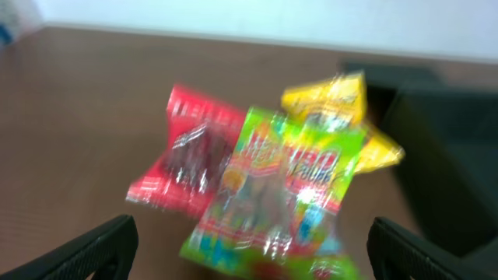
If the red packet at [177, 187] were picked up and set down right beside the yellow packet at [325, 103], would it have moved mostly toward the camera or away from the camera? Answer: Away from the camera.
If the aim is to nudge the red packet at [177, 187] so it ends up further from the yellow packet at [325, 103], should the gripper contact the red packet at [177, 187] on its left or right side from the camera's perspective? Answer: Right.
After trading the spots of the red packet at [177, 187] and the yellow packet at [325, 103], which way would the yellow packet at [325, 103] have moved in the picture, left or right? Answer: Left.
